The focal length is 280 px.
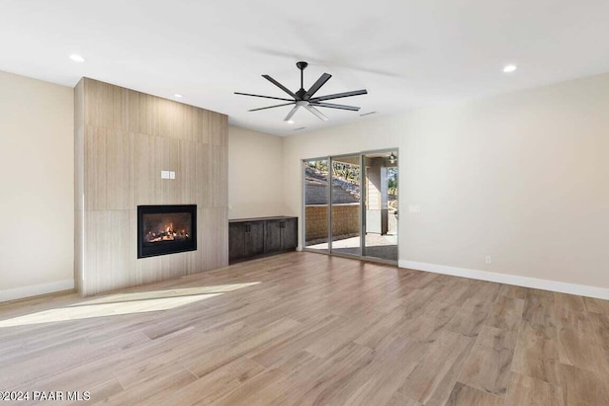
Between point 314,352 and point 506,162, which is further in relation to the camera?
point 506,162

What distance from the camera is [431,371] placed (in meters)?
2.17

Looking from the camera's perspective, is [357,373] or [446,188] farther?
[446,188]

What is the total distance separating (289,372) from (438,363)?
1.21 metres

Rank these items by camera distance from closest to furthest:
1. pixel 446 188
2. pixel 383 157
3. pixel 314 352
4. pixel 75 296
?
pixel 314 352
pixel 75 296
pixel 446 188
pixel 383 157

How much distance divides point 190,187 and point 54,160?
187cm

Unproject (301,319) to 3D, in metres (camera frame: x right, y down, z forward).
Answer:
(-0.04, 1.29, 3.13)

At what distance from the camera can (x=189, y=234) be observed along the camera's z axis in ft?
16.9

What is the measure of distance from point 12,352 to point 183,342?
1453 millimetres

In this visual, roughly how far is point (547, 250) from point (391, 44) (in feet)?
12.1

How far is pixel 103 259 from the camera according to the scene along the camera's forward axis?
4.13 m

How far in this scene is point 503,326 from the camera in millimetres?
2920

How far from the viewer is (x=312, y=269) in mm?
5372

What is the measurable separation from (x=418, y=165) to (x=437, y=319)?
3066mm

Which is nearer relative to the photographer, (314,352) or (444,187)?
(314,352)

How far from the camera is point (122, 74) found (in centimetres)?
389

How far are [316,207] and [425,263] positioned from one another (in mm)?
3000

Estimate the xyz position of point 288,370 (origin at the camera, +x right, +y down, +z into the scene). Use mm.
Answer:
(-125, 1303, 2193)

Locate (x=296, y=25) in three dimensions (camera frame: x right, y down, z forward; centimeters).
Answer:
(-8, -172, 274)

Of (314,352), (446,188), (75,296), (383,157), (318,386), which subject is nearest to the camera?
(318,386)

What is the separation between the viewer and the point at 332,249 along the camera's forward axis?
680 cm

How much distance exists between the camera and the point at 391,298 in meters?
3.74

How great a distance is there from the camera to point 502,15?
8.35ft
